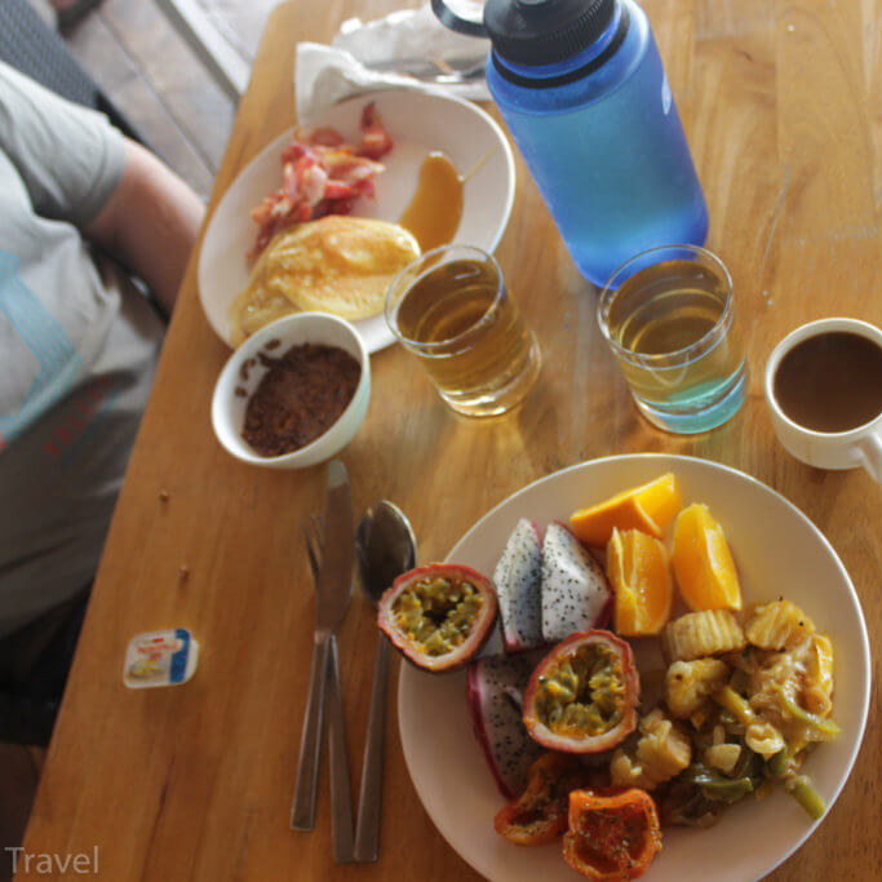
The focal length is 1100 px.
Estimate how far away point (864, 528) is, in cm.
55.9
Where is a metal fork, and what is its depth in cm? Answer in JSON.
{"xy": [333, 721], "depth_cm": 59.1}
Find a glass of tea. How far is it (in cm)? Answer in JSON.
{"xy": [676, 336], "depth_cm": 59.8}
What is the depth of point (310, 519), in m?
0.664
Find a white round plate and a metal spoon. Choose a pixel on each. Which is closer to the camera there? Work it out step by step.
White round plate: pixel (391, 189), depth ≈ 77.9 cm
Metal spoon: pixel (377, 576), depth ≈ 62.4 cm
Depths: 62.4 < 77.9
Closer to the camera: metal spoon
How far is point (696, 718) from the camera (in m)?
0.513
